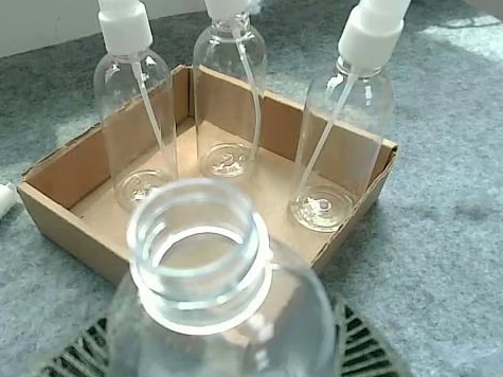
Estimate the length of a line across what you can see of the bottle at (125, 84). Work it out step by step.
Actual span ≈ 3.9 cm
Edges: (94, 87), (171, 81)
Apparent span = √((171 − 94)² + (87 − 81)²) = 77 px
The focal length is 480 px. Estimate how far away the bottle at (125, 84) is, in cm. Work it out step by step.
Distance = focal length × actual span / apparent span = 480 × 3.9 / 77 = 24.3 cm
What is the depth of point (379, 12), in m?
0.188
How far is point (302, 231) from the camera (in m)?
0.288
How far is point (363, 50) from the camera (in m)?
0.202
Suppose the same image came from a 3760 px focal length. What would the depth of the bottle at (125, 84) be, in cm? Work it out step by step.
Distance = focal length × actual span / apparent span = 3760 × 3.9 / 77 = 190.4 cm
